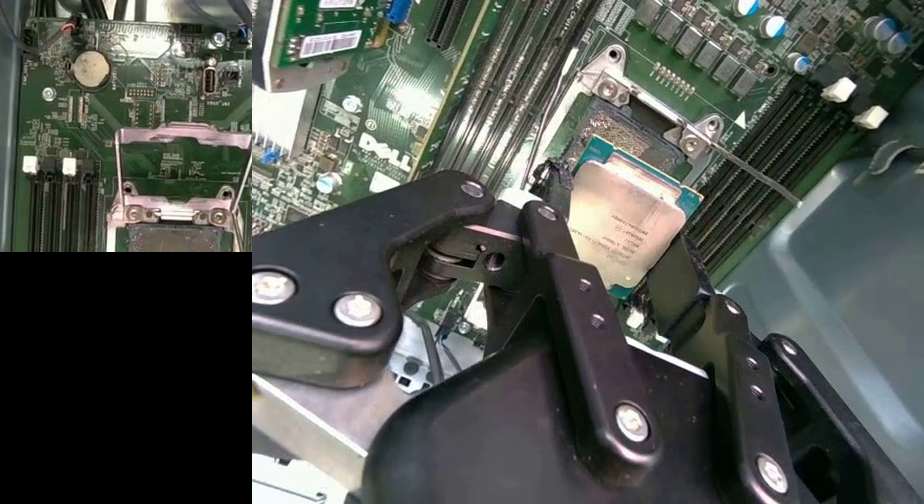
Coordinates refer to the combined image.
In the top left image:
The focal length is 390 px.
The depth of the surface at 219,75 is 22.1 cm.
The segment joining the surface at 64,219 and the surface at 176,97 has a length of 9.3 cm.
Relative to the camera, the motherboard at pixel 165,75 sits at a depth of 22.3 cm.
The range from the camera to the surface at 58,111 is 22.5 cm.
